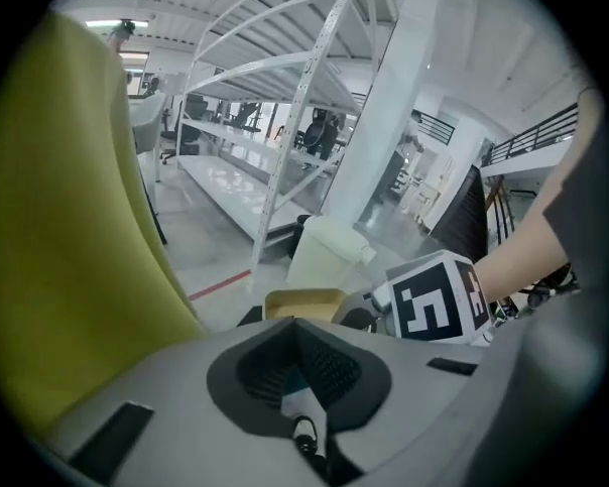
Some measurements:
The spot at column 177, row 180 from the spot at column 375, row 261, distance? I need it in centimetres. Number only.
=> 212.9
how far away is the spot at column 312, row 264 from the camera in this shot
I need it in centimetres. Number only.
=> 69.2
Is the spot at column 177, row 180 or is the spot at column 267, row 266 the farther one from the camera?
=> spot at column 177, row 180
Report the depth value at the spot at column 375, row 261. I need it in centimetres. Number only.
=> 113.0
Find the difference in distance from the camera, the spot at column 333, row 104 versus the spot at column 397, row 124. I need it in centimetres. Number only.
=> 20.5
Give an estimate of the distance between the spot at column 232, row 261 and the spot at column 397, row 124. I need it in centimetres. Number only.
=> 118.6
